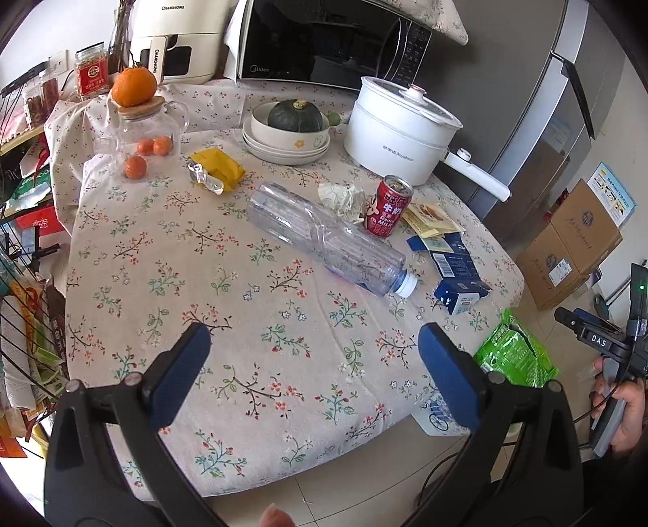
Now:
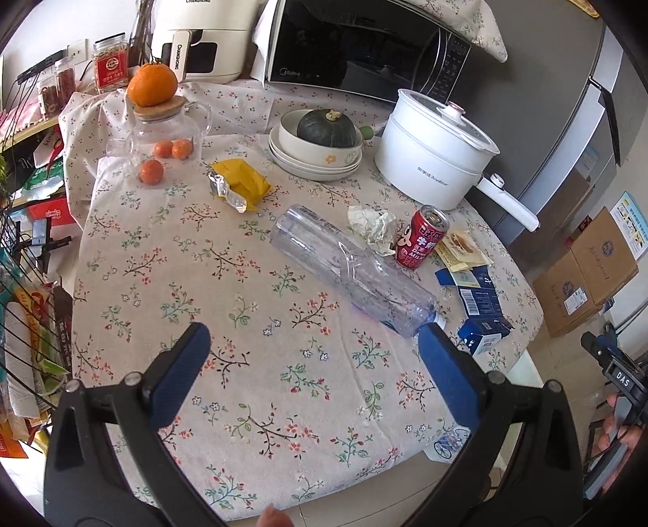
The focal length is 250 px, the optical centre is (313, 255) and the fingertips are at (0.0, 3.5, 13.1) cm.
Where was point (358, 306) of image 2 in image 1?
[332, 270]
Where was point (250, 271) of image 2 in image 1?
[229, 245]
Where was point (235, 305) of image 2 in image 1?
[217, 275]
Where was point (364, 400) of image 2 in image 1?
[345, 357]
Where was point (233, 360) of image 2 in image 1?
[216, 324]
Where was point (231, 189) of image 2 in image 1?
[209, 174]
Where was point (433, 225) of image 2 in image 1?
[397, 192]
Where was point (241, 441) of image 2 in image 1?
[228, 402]
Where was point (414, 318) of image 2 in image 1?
[388, 279]
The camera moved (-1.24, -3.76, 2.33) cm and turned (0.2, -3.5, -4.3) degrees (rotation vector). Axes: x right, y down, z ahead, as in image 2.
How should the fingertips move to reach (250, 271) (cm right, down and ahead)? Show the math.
Match in image 1: (229, 245)
Lens distortion: small
Corrected for the turn = (229, 245) rotated by (-0.2, 3.5, 4.3) degrees = (247, 240)
Shift in y = 240 − 271 = -31 px
Pixels from centre = 240 − 255 = -15 px
Depth = (focal length × move down − pixels from centre × move ahead) ÷ shift = (250 × (-3.76) − (-15) × 2.33) ÷ (-31) = (-940 − (-34.95)) ÷ (-31) = -905.05 ÷ (-31) = 29.2 cm
Right of the camera ≈ -7.5 cm
Down from the camera ≈ 2.0 cm
Offset = (right, down, depth) − fingertips = (-7.5, 2.0, 29.2) − (0.0, 3.5, 13.1) = (-7.5, -1.5, 16.1) cm
If I closed now, would that point be between the fingertips? no
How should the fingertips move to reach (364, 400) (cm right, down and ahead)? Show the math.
Match in image 1: (345, 357)
Lens distortion: too large to triangulate
Depth ≈ 22.3 cm
Right of the camera ≈ 5.3 cm
Down from the camera ≈ 15.0 cm
Offset = (right, down, depth) − fingertips = (5.3, 15.0, 22.3) − (0.0, 3.5, 13.1) = (5.3, 11.5, 9.2) cm
If I closed now, would that point be between the fingertips? no
